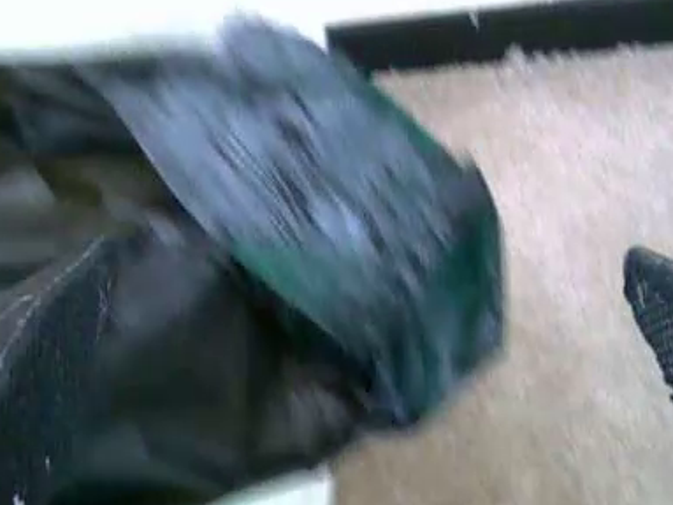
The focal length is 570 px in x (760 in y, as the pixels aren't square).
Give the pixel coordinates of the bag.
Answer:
[273, 212]

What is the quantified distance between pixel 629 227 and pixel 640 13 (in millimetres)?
186

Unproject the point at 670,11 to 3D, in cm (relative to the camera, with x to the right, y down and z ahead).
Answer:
(32.0, -17.4, 56.1)

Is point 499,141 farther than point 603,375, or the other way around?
point 499,141

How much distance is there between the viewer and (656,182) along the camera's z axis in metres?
0.50

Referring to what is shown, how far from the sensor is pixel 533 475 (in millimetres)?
391

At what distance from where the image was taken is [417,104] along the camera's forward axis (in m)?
0.60

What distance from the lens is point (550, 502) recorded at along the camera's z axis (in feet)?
1.25

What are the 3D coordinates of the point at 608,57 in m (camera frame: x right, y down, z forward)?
(0.273, -0.147, 0.585)

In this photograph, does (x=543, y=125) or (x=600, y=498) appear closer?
(x=600, y=498)

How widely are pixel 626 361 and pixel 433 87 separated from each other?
0.921 feet

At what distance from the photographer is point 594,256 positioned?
18.67 inches

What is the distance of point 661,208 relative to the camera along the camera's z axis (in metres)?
0.49

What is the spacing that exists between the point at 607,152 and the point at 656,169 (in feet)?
0.13

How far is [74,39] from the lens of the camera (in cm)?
63.6

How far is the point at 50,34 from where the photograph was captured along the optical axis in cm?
63.1

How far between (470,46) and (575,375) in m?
0.29
